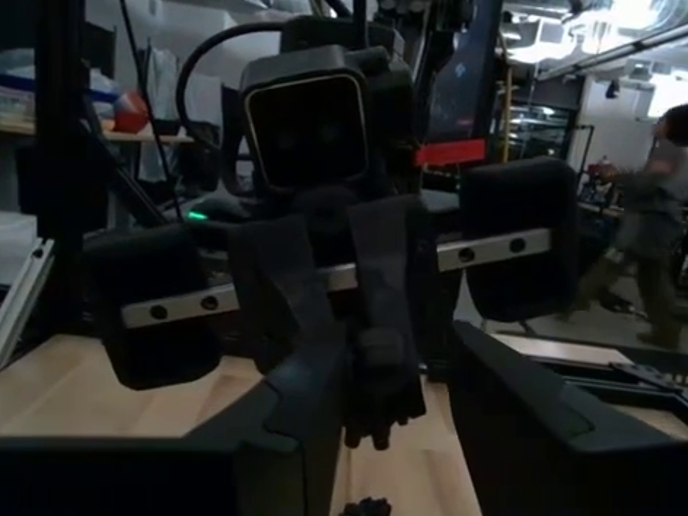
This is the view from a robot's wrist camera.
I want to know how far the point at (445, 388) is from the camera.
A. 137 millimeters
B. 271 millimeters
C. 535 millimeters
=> C
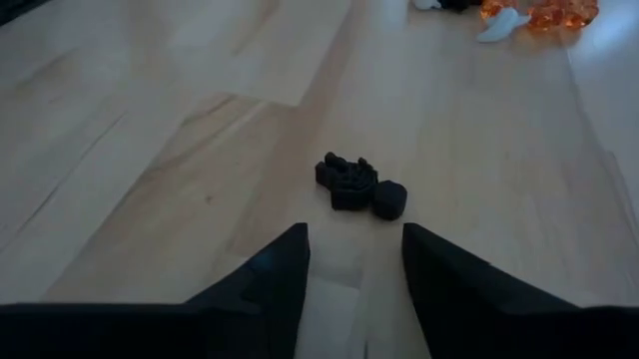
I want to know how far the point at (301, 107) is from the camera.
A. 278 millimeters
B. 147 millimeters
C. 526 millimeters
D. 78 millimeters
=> B
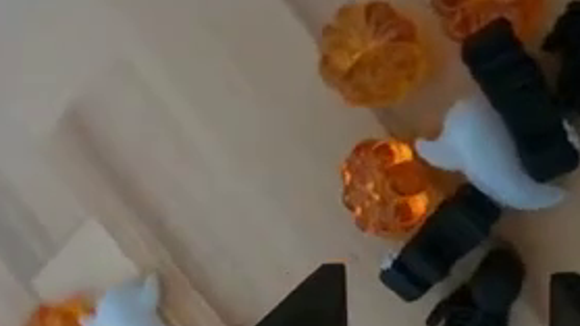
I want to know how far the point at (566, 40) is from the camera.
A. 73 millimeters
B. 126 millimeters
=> B
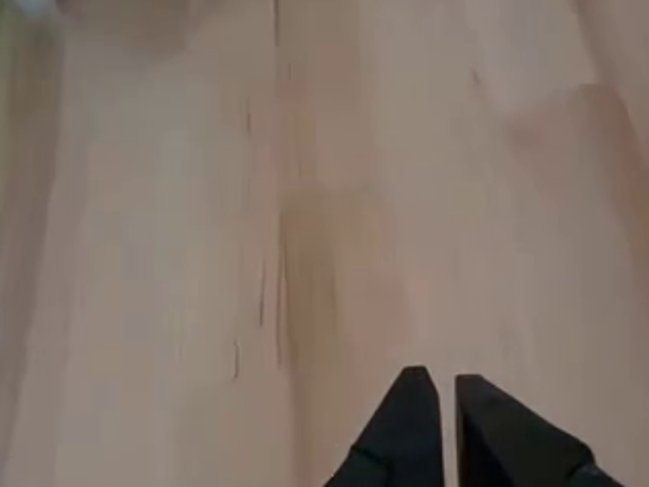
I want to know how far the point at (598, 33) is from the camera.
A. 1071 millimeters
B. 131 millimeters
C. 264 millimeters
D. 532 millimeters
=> C
